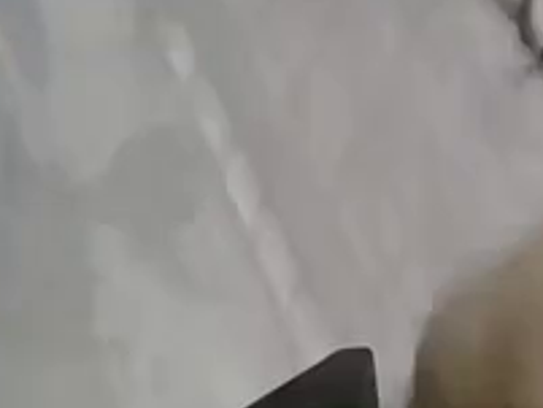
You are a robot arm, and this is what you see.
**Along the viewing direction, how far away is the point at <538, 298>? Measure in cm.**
It's roughly 9.2 cm from the lens.

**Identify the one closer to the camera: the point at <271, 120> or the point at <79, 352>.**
Pretty sure it's the point at <79, 352>.

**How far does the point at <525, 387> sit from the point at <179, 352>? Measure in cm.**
My estimate is 5.6 cm.

